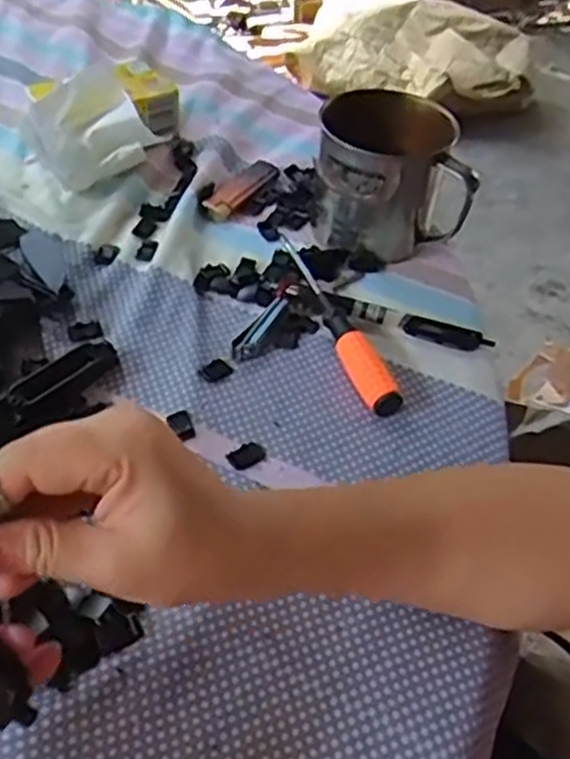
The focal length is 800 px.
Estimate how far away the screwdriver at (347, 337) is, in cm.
50.5
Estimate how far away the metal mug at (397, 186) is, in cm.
55.2
